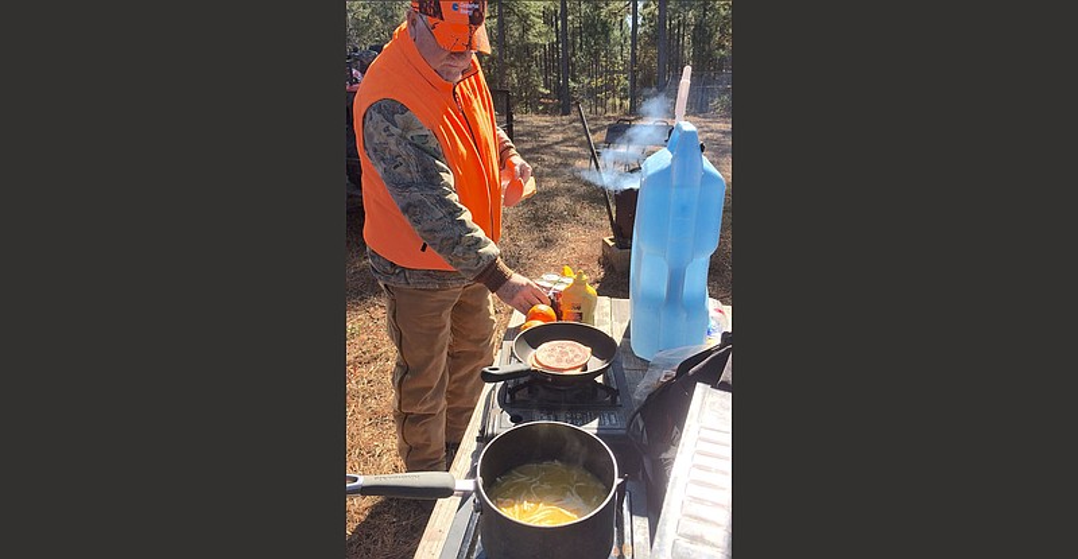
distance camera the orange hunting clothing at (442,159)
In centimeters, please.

175 centimeters

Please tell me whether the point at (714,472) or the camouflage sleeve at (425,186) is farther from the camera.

The camouflage sleeve at (425,186)

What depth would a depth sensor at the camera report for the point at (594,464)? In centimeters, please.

135 centimeters

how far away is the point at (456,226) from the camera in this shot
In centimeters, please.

172 centimeters

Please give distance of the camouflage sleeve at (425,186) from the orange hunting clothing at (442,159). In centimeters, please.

9 centimeters

